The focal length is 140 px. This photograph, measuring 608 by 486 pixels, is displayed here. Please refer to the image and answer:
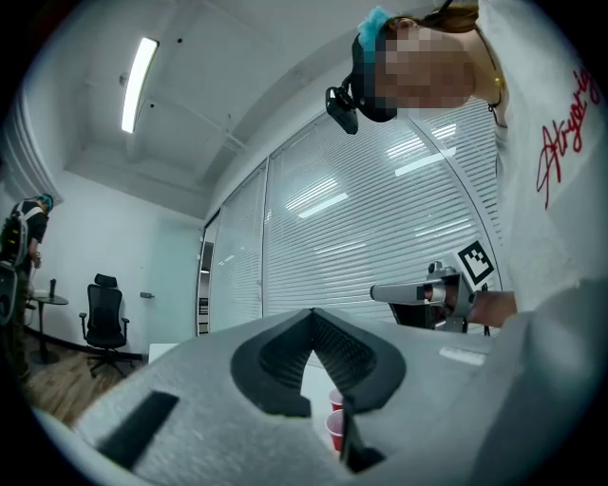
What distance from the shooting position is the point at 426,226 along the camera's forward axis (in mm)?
445

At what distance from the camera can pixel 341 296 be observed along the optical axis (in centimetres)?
58.3

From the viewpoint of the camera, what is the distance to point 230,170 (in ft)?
7.078

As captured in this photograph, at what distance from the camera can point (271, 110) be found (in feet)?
5.503

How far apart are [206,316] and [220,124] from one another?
3146 millimetres

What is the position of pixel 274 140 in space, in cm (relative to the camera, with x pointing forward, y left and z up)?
(134.9, 39.5, 108.5)

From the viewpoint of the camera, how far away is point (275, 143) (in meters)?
1.290

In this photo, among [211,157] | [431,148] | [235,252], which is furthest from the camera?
[211,157]

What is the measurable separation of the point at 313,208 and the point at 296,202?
0.149 m

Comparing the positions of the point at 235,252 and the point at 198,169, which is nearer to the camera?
the point at 235,252

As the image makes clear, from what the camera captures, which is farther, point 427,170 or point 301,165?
point 301,165

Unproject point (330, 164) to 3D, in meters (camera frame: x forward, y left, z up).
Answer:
(0.805, -0.119, 0.462)

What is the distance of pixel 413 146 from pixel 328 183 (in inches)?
18.95

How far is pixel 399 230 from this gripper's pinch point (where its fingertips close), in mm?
529

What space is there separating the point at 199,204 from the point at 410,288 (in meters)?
3.379

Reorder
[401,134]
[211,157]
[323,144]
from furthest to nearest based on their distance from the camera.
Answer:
[211,157] > [323,144] > [401,134]

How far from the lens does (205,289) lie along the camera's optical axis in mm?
2101

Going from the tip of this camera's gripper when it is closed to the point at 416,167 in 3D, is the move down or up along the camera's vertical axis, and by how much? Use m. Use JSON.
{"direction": "up", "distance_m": 0.373}

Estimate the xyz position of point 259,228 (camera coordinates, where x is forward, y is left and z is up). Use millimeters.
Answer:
(1053, 385, 94)

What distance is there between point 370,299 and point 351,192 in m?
0.497

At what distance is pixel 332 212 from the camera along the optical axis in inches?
28.20

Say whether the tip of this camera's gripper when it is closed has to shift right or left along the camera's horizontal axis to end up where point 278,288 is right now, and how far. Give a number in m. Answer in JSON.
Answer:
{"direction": "left", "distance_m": 0.192}

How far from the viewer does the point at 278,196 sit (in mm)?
1028

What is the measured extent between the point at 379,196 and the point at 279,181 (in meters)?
0.790

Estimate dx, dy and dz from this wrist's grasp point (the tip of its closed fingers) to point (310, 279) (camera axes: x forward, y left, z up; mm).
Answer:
(587, 9, -141)

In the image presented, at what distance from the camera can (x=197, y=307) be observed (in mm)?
1887

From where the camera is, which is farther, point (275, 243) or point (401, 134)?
point (275, 243)
